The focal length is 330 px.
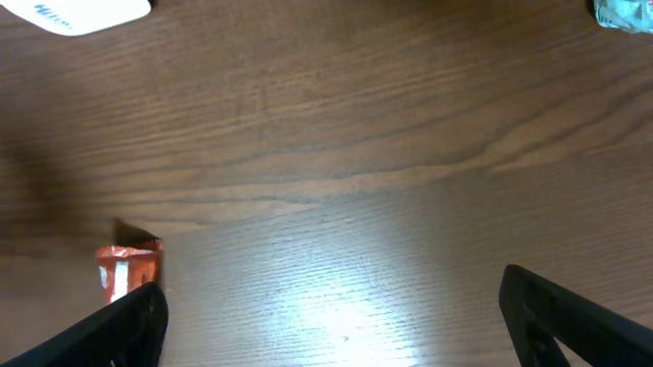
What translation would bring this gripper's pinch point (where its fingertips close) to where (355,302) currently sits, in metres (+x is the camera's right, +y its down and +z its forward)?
(0.029, 0.074, 0.204)

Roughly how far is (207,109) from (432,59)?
0.624ft

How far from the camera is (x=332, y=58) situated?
26.9 centimetres

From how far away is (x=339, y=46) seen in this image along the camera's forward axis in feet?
0.875

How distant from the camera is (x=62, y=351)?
60 millimetres

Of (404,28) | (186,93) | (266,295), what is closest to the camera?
(404,28)

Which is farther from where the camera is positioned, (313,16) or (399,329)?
(399,329)

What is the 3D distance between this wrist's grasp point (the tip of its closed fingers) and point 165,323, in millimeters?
47

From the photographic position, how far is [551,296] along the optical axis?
7.4 centimetres

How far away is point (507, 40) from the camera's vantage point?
25.6 cm

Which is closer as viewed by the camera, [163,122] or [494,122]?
[494,122]

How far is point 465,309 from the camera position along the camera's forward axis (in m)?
0.292

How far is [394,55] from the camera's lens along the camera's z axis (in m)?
0.265

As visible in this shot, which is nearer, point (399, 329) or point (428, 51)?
point (428, 51)

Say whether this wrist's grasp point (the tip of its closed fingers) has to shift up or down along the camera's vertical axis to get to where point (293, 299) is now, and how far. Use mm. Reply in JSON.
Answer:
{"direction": "down", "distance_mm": 72}

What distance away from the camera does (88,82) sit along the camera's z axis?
0.288 metres

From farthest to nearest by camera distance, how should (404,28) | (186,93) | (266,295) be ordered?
1. (266,295)
2. (186,93)
3. (404,28)

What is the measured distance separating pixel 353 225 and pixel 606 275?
0.714 ft

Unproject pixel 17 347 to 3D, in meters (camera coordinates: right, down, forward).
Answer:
(-0.311, 0.168, 0.335)

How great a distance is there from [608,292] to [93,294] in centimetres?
46.9

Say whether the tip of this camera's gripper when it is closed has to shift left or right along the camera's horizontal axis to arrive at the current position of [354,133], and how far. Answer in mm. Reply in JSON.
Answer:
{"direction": "right", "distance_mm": 26}

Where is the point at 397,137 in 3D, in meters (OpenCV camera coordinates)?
(0.061, -0.037, 0.274)

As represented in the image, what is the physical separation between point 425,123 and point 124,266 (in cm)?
28.6

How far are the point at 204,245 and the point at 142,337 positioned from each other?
0.228m

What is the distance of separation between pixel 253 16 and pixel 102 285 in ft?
0.940

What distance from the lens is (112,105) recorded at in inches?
11.38

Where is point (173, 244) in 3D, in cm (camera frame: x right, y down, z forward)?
(-13.8, 5.7, 30.4)
